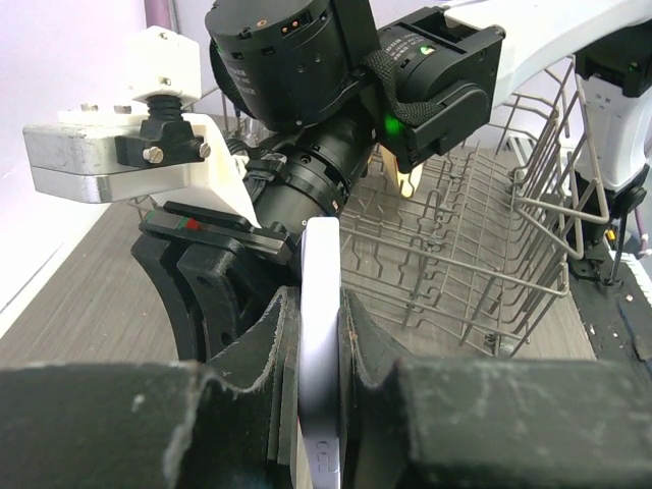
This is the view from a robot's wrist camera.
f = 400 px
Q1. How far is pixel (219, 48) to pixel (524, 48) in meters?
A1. 0.188 m.

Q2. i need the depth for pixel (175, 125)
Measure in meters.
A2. 0.133 m.

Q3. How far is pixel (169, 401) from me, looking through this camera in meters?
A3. 0.032 m.

